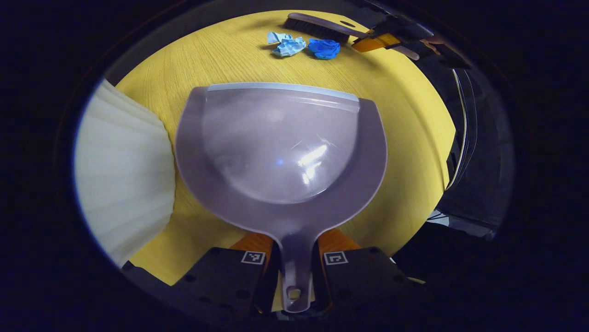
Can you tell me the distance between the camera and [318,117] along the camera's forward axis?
15.9 cm

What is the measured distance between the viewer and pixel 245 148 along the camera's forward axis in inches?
5.83

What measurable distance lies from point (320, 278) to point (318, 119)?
0.552 ft

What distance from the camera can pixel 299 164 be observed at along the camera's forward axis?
156 mm

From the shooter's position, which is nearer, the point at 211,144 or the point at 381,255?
the point at 381,255

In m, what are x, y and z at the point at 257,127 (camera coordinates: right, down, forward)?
(-0.039, -0.050, 0.150)

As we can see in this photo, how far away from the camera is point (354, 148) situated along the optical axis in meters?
0.165

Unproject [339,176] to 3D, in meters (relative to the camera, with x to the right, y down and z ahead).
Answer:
(0.052, 0.010, 0.162)

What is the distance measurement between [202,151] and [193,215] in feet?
0.313

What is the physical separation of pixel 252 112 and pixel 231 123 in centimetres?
2.7

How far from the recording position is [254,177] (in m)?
0.149

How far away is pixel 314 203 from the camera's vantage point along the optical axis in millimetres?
148

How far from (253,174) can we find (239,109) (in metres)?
0.086

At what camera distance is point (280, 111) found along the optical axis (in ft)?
0.501

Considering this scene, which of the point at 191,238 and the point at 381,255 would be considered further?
the point at 191,238

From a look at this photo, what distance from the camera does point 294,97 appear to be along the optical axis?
152 mm

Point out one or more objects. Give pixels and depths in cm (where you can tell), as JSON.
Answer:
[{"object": "light blue paper wad", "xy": [287, 45]}, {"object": "mauve dustpan", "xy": [280, 147], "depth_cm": 15.4}, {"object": "yellow table", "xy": [221, 55]}, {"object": "dark blue paper wad", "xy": [324, 48]}, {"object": "broom", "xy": [317, 26]}, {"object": "white ribbed bin", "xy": [122, 170]}]
